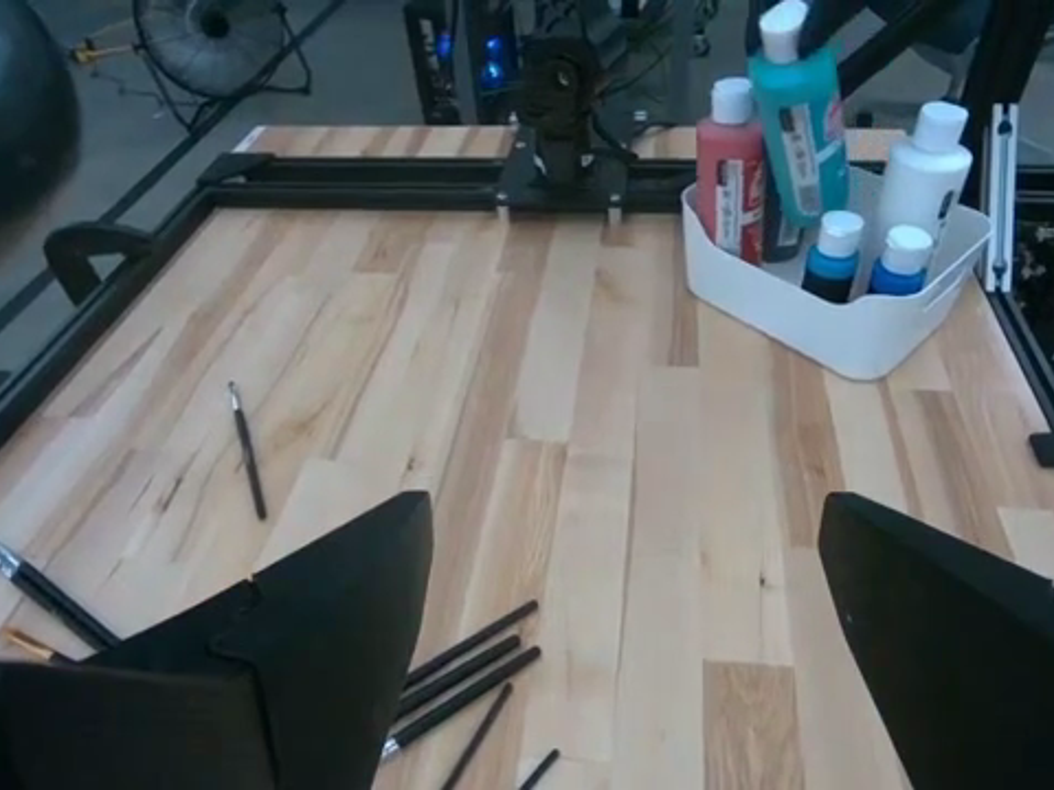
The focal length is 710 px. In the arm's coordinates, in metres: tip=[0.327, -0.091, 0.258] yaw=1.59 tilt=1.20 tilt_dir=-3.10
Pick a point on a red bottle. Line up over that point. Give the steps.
Red bottle: at (730, 187)
Where the gripper would land: below the image
Gap right in the image ~ 0.091 m
Gap up in the image ~ 0.413 m
Image right, in the arm's axes = (cos(yaw), sin(yaw)) = (cos(1.59), sin(1.59)) = (-0.019, 1.000)
Image up, in the arm's axes = (-sin(yaw), cos(yaw)) = (-1.000, -0.019)
Move = gap right * image right + gap up * image up = 0.091 * (-0.019, 1.000) + 0.413 * (-1.000, -0.019) = (-0.415, 0.083) m
Target = tip + move = (0.327, -0.091) + (-0.415, 0.083) = (-0.088, -0.008) m
Distance to move = sqrt((-0.415)**2 + 0.083**2) = 0.423 m
Lined up to begin with (within 0.02 m)? 0.423 >= 0.02, so no
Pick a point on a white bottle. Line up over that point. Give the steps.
White bottle: at (927, 181)
Where the gripper would land: below the image
Gap right in the image ~ 0.204 m
Gap up in the image ~ 0.358 m
Image right, in the arm's axes = (cos(yaw), sin(yaw)) = (cos(1.59), sin(1.59)) = (-0.019, 1.000)
Image up, in the arm's axes = (-sin(yaw), cos(yaw)) = (-1.000, -0.019)
Move = gap right * image right + gap up * image up = 0.204 * (-0.019, 1.000) + 0.358 * (-1.000, -0.019) = (-0.362, 0.197) m
Target = tip + move = (0.327, -0.091) + (-0.362, 0.197) = (-0.035, 0.106) m
Distance to move = sqrt((-0.362)**2 + 0.197**2) = 0.412 m
Lined up to begin with (within 0.02 m)? 0.412 >= 0.02, so no
